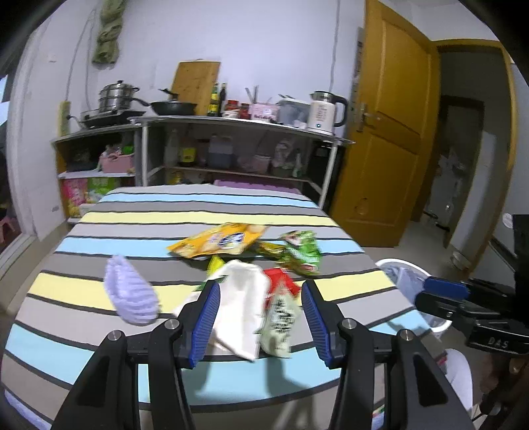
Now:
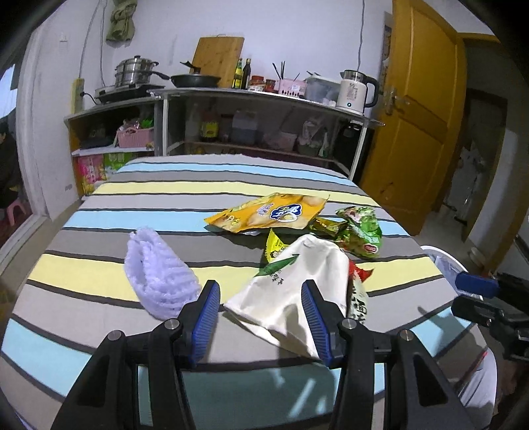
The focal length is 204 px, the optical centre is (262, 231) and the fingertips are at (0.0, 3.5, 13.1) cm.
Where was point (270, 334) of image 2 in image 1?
[216, 342]
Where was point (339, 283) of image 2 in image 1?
[257, 300]
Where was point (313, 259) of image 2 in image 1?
[239, 280]
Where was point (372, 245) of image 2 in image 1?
[309, 265]
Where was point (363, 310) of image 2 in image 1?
[290, 320]
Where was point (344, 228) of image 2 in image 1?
[284, 251]
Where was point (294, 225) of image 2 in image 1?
[233, 251]
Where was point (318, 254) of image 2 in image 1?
[242, 275]
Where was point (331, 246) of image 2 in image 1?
[253, 269]
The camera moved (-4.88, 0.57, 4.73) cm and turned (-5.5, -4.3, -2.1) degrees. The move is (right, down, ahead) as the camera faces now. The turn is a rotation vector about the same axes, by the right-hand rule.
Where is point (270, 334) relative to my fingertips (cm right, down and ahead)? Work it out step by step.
In image 1: (216, 342)
Lens distortion: too large to triangulate
Estimated depth ≈ 14.0 cm
Right of the camera ≈ 0.6 cm
Down from the camera ≈ 7.9 cm
Offset = (right, down, depth) - fingertips = (0.6, 7.9, 14.0) - (0.0, 3.5, 13.1) = (0.6, 4.4, 0.9) cm
Would the fingertips close on that exact spot? no
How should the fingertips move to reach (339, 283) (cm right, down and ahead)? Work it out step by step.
In image 1: (257, 300)
Lens distortion: too large to triangulate
Estimated depth ≈ 13.8 cm
Right of the camera ≈ 5.7 cm
Down from the camera ≈ 3.8 cm
Offset = (right, down, depth) - fingertips = (5.7, 3.8, 13.8) - (0.0, 3.5, 13.1) = (5.7, 0.3, 0.7) cm
Would the fingertips close on that exact spot? no
